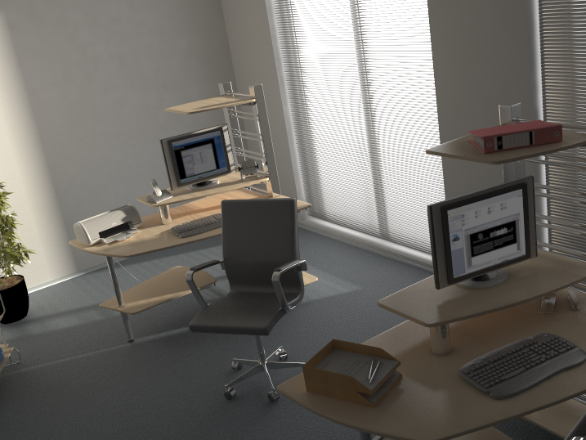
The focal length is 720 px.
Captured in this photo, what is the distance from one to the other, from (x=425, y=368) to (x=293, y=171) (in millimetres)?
4096

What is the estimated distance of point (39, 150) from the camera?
6.28m

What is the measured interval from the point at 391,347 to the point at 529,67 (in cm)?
204

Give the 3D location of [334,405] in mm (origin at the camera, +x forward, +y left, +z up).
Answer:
(2716, -157, -698)

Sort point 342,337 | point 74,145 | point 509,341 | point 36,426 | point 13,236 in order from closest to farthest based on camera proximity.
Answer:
point 509,341 → point 36,426 → point 342,337 → point 13,236 → point 74,145

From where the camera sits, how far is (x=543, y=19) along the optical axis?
4.06m

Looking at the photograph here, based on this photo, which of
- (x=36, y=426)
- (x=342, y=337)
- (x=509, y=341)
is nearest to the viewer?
(x=509, y=341)

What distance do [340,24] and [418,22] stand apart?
2.49 feet

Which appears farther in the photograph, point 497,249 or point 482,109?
point 482,109

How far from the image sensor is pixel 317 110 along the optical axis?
6463mm

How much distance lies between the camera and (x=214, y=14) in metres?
6.92

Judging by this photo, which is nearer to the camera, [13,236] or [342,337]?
[342,337]

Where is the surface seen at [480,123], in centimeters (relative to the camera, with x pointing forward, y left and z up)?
(462, -120, 62)

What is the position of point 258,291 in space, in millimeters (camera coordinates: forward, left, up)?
(4400, 207, -434)

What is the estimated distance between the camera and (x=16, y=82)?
6.08m

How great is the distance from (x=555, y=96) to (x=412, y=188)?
1.55 meters

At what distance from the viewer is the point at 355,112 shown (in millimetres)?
6003

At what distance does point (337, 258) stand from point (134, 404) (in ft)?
7.41

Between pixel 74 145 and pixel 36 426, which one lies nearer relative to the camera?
pixel 36 426

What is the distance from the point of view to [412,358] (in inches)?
116

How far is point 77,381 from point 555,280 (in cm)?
315

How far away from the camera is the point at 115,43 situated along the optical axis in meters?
6.47

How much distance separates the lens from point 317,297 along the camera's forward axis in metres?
5.38
